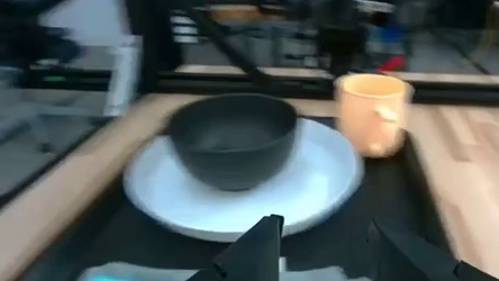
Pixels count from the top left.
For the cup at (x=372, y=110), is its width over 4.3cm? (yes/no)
yes
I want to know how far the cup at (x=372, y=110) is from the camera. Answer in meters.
0.429m
